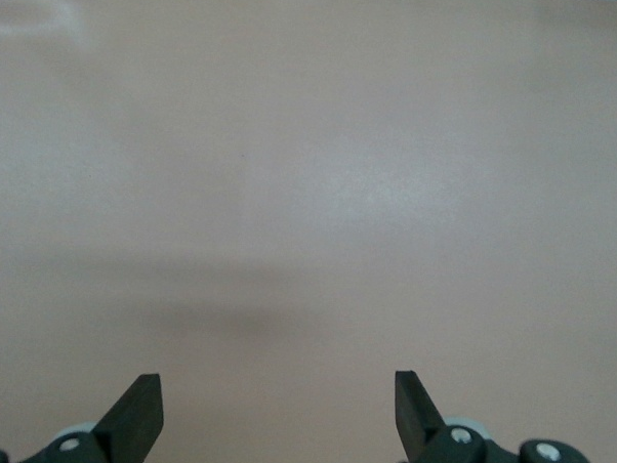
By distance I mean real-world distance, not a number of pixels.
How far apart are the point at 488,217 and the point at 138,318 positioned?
0.57 m

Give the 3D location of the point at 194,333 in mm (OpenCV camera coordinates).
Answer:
(-181, 162, 624)

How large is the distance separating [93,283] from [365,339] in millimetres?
440

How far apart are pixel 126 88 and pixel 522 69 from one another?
61.8 centimetres

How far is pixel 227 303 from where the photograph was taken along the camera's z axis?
2.046 ft

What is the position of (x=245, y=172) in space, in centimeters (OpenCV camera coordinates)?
(-9.9, -9.2, 62.1)

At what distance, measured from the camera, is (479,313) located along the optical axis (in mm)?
618

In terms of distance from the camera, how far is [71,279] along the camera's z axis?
2.052ft

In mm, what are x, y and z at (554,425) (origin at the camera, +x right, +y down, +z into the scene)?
(388, 306, 618)

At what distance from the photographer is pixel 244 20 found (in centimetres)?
61.8

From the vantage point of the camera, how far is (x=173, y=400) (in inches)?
24.59

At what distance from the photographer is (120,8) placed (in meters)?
0.62

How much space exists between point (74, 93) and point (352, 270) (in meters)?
0.52

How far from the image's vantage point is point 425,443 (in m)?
0.11

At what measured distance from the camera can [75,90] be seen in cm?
62.3

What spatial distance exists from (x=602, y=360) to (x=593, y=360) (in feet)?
0.04

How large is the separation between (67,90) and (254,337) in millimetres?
492

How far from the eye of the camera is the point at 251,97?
0.62m
